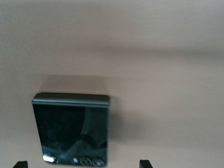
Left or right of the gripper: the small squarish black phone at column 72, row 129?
Left
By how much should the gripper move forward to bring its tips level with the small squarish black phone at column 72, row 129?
0.6 inches
